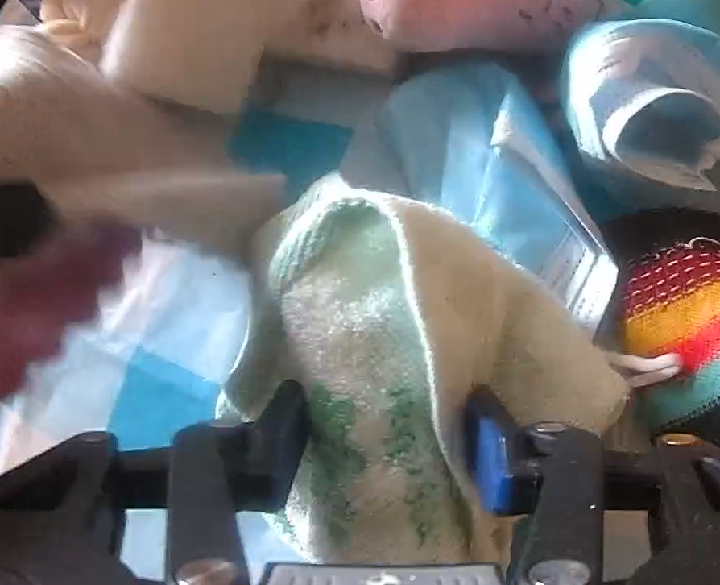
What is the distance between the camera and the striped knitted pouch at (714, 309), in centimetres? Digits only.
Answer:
14.4
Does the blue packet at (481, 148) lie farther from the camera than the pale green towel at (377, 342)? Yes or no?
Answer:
Yes
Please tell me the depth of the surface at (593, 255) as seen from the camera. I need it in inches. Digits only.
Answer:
6.8
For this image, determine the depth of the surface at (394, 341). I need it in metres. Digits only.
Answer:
0.120
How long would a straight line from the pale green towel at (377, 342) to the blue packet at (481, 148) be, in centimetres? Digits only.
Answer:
9.9
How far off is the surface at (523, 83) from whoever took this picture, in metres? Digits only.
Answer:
0.188
